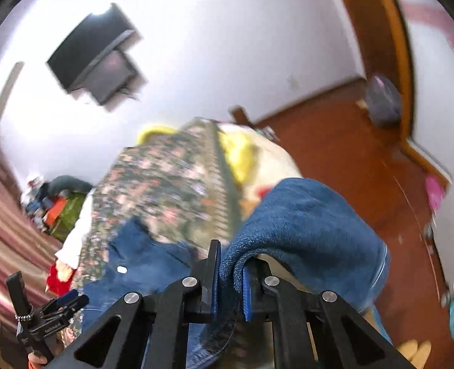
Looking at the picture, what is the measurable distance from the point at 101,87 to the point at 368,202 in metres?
1.883

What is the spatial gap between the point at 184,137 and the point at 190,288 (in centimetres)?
67.6

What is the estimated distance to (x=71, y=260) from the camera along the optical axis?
0.611 m

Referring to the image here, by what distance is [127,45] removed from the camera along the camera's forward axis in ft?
3.260

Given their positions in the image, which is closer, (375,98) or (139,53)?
(375,98)

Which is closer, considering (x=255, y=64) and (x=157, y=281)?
(x=157, y=281)

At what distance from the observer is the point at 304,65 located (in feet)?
4.424

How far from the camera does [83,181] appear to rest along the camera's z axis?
4.974ft

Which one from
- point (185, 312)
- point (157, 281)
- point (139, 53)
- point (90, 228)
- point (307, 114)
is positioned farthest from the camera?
point (307, 114)

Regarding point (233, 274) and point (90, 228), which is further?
point (90, 228)

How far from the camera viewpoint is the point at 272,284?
0.071 meters

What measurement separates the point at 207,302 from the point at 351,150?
1.261 metres

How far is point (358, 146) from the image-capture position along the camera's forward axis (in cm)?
99.3

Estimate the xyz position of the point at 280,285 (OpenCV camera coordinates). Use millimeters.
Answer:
(22, 42, 69)

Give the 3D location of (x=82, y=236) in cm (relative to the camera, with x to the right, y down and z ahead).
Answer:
(-70.0, 24.0, 70.0)

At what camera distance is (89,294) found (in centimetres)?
41.1

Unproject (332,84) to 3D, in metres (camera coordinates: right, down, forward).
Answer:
(1.040, -1.011, 1.483)

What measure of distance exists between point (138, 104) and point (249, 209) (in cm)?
141.1

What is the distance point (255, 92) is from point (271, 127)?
33.8 cm

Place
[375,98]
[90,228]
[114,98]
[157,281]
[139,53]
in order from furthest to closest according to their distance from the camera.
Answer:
[114,98]
[139,53]
[375,98]
[90,228]
[157,281]

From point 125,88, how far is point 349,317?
1647 mm

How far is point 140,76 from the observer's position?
118.0cm

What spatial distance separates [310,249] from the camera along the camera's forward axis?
0.094 m
